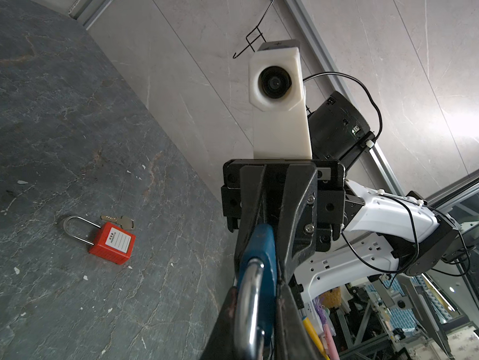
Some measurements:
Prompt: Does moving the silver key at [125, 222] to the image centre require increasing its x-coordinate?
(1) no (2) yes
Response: 2

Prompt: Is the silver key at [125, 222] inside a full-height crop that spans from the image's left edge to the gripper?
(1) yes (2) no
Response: 1

